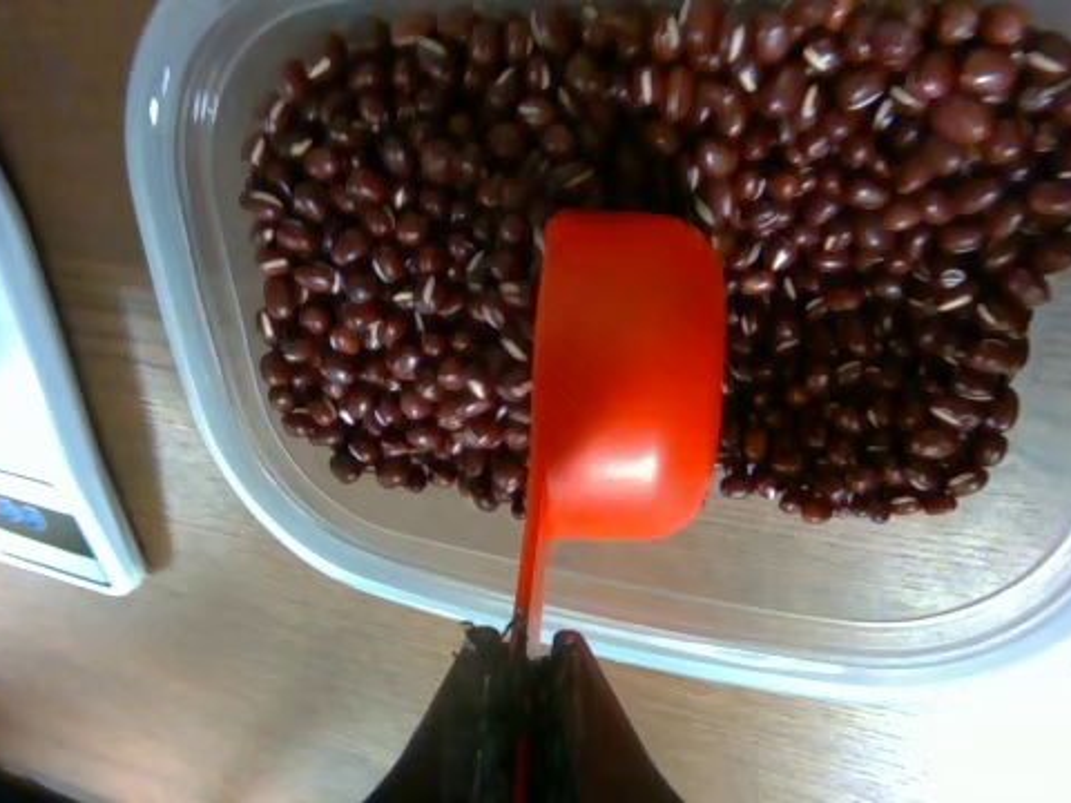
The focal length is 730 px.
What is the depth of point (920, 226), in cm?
11.5
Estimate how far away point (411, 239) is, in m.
0.131
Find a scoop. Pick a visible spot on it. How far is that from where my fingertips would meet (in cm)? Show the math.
Where the fingertips would meet: at (536, 666), depth ≈ 9.5 cm
Scoop: at (630, 320), depth ≈ 10.2 cm
Ahead = object depth − fingertip depth = 10.2 − 9.5 = 0.7 cm
Right of the fingertips ≈ 1.3 cm
Down from the fingertips ≈ -4.6 cm
Total distance = √(ahead² + right² + down²) = √(0.7² + 1.3² + (-4.6)²) = 4.8 cm
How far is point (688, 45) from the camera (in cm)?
11.1
